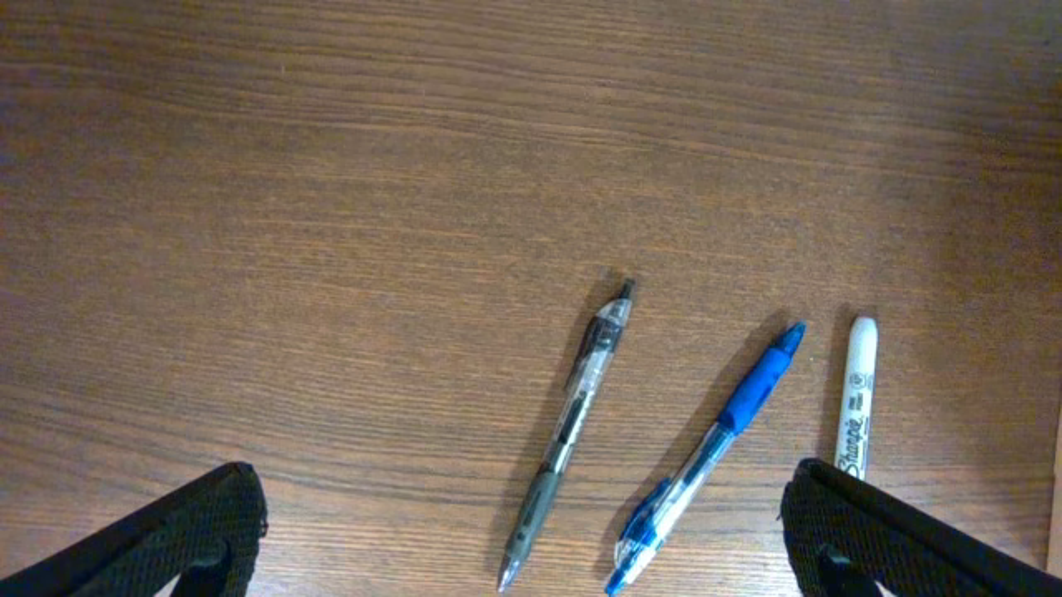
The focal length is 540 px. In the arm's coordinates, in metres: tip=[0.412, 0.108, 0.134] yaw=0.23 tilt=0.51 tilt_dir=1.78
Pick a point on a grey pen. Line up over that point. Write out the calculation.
Grey pen: pixel (606, 325)
Going straight down, the gripper lands at: (524, 394)
Error right in the image: about 0.035 m
Error up in the image: about 0.031 m
Image right, in the arm's axes = (cos(yaw), sin(yaw)) = (cos(0.23), sin(0.23)) = (0.974, 0.228)
Image up, in the arm's axes = (-sin(yaw), cos(yaw)) = (-0.228, 0.974)
Move = error right * image right + error up * image up = 0.035 * (0.974, 0.228) + 0.031 * (-0.228, 0.974) = (0.027, 0.038) m
Goal = tip + move = (0.412, 0.108) + (0.027, 0.038) = (0.439, 0.146) m
Length of the move = sqrt(0.027^2 + 0.038^2) = 0.047 m
Already lined up (within 0.02 m)? 0.047 >= 0.02, so no
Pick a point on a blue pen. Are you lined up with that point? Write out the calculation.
Blue pen: pixel (654, 516)
Going straight down, the gripper lands at: (524, 394)
Error right in the image: about 0.057 m
Error up in the image: about -0.051 m
Image right, in the arm's axes = (cos(yaw), sin(yaw)) = (cos(0.23), sin(0.23)) = (0.974, 0.228)
Image up, in the arm's axes = (-sin(yaw), cos(yaw)) = (-0.228, 0.974)
Move = error right * image right + error up * image up = 0.057 * (0.974, 0.228) + (-0.051) * (-0.228, 0.974) = (0.067, -0.037) m
Goal = tip + move = (0.412, 0.108) + (0.067, -0.037) = (0.479, 0.071) m
Length of the move = sqrt(0.067^2 + (-0.037)^2) = 0.077 m
Lined up (within 0.02 m)? 0.077 >= 0.02, so no
